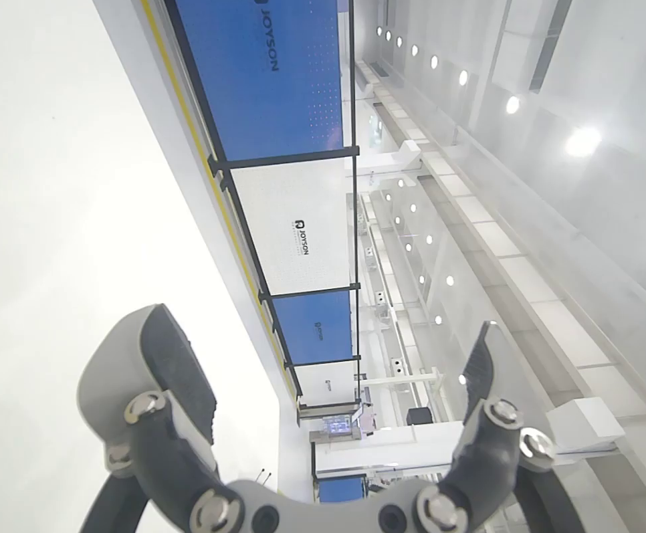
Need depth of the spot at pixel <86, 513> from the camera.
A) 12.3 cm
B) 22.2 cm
B) 22.2 cm

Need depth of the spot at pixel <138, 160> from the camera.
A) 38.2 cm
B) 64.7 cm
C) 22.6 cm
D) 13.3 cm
A) 38.2 cm

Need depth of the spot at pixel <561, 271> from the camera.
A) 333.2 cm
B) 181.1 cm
A) 333.2 cm

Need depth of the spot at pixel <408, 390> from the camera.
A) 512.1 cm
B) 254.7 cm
A) 512.1 cm

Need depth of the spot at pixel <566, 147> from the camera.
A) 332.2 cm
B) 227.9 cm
A) 332.2 cm

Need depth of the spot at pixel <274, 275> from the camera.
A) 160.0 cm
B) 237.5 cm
B) 237.5 cm

